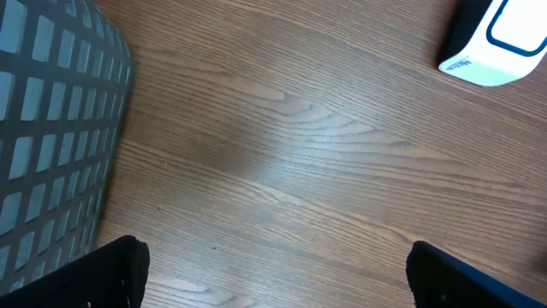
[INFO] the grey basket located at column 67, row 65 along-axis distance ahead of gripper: 12.4 centimetres
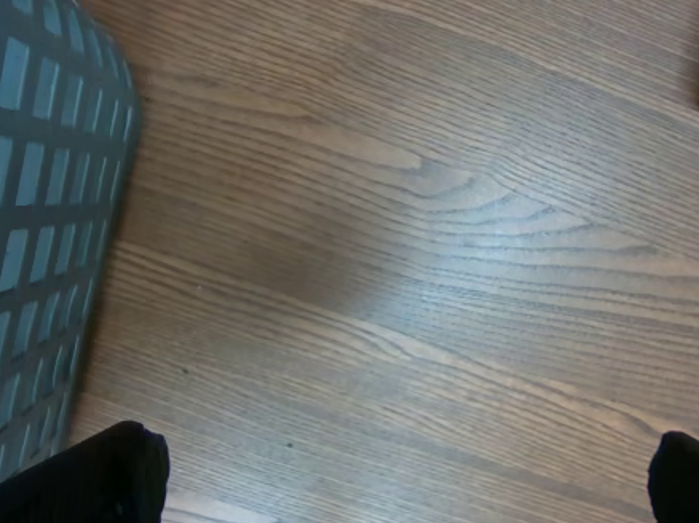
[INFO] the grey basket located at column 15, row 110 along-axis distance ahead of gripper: 12.3 centimetres
